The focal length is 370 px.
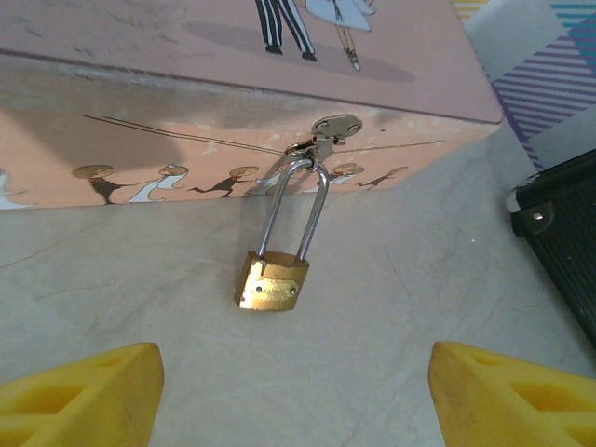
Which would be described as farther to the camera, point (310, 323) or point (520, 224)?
point (520, 224)

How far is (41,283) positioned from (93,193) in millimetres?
39

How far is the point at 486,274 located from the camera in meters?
0.291

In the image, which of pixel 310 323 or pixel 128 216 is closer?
pixel 128 216

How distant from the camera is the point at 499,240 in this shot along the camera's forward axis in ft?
1.048

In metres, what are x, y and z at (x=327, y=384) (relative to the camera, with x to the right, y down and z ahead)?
(0.017, 0.081, 0.184)

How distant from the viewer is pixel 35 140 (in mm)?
102

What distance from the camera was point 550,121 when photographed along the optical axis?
44.9cm

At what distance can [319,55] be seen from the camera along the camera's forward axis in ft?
0.437

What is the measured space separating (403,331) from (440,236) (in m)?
0.088

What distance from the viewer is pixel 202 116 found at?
0.112 metres

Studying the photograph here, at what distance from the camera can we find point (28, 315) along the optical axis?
5.16 inches

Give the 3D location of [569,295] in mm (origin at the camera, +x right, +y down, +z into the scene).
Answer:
(242, 62, 317)

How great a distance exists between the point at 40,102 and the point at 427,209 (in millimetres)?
254

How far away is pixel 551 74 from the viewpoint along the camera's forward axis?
43.4 cm

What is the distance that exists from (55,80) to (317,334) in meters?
0.156

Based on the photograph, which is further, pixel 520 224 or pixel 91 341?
pixel 520 224
